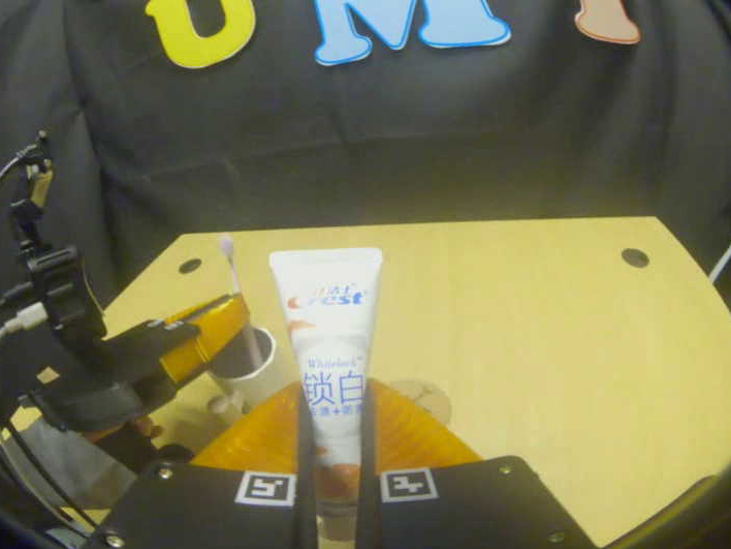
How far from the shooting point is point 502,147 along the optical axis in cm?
52.7

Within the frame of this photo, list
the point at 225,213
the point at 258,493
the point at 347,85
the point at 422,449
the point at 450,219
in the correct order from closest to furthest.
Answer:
1. the point at 258,493
2. the point at 422,449
3. the point at 347,85
4. the point at 450,219
5. the point at 225,213

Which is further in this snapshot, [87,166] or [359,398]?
[87,166]

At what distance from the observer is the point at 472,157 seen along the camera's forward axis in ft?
1.838

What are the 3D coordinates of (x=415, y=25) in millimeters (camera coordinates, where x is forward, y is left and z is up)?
(415, -102, 481)

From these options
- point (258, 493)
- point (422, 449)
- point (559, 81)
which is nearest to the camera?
point (258, 493)

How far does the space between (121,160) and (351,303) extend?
102.6 cm

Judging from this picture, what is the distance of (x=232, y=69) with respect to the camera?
0.546 meters

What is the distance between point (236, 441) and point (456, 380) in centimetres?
29.0

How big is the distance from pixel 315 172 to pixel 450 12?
46.9 cm

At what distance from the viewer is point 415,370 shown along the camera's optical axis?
35.4 cm

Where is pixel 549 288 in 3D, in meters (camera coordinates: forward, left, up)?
(0.426, -0.266, -0.028)

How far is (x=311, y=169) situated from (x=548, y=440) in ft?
2.243

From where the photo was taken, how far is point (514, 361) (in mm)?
340

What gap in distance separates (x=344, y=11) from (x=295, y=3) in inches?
4.21

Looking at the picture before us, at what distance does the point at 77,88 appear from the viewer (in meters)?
0.575

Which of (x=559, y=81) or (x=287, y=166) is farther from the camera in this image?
(x=287, y=166)

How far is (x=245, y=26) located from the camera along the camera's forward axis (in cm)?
47.1

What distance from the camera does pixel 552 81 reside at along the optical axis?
0.404 metres

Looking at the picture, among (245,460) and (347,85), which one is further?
(347,85)

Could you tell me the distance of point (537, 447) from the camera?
246 millimetres

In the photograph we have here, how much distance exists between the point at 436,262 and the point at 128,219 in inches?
38.57

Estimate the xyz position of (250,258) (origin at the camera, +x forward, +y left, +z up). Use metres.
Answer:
(0.628, 0.227, 0.033)
